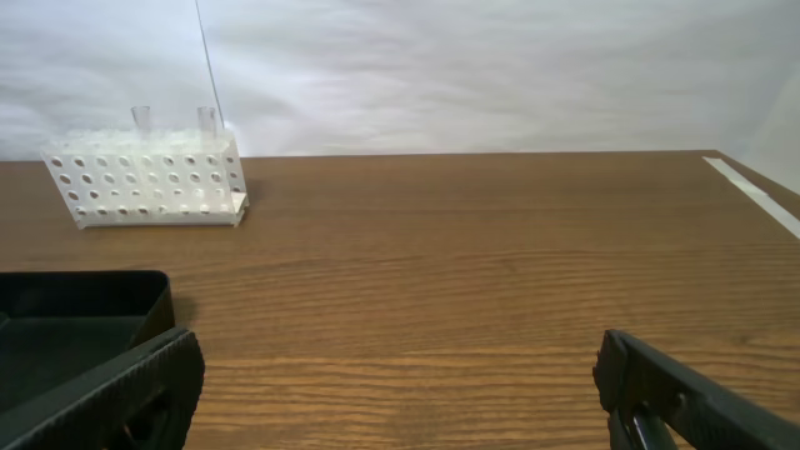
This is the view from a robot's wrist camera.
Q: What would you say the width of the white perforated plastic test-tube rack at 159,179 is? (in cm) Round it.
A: From the image, the width of the white perforated plastic test-tube rack at 159,179 is estimated at 10 centimetres.
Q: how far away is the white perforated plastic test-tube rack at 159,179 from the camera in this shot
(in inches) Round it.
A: Relative to the camera, the white perforated plastic test-tube rack at 159,179 sits at a depth of 17 inches.
